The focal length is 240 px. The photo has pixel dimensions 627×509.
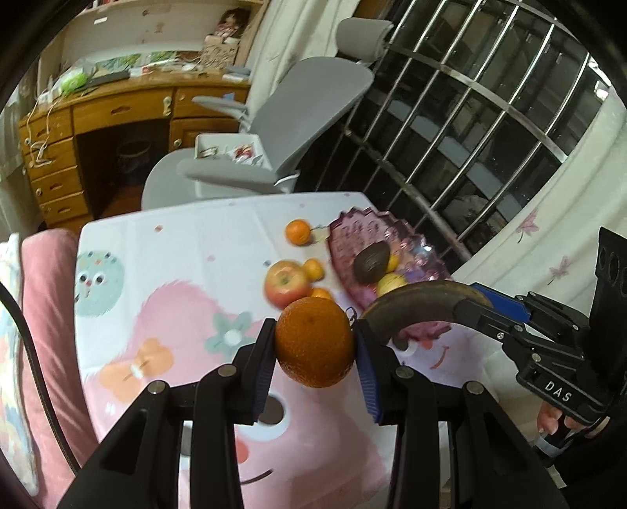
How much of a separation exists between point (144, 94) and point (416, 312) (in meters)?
1.16

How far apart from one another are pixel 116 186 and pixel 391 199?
5.078 feet

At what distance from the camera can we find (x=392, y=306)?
173 mm

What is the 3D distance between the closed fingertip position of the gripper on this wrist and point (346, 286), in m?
0.20

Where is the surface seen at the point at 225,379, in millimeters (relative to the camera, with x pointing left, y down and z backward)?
(30, 39, -73)

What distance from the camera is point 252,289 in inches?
13.64

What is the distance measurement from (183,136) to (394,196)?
3.123 feet

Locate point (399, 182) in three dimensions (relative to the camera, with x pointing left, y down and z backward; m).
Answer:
(-0.269, -0.257, -0.678)

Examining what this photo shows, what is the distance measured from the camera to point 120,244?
0.30 m

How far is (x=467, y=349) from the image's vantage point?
0.43m

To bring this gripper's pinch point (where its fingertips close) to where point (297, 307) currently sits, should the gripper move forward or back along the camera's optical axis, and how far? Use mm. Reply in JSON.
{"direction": "back", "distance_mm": 20}

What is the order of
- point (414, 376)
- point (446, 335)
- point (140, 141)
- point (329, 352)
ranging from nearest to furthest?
point (414, 376), point (329, 352), point (446, 335), point (140, 141)

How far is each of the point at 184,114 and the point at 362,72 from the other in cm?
78.5

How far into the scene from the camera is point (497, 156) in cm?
42.0

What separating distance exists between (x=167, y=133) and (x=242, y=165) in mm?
746

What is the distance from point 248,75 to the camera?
35.22 inches

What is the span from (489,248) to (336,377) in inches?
17.77

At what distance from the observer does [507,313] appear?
0.451 feet

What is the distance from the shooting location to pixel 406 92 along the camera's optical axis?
0.56 m

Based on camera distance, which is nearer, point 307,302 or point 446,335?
point 307,302

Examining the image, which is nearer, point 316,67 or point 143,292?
point 143,292

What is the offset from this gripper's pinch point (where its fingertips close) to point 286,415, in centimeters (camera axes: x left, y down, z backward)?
(3.2, 14.9, -12.5)

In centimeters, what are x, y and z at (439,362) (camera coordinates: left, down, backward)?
(-23.9, 18.3, -38.3)

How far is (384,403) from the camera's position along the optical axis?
67mm

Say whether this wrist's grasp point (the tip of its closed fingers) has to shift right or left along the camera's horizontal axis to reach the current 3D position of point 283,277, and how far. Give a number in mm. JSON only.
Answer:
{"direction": "left", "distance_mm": 37}

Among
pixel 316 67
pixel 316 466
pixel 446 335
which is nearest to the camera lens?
pixel 316 466
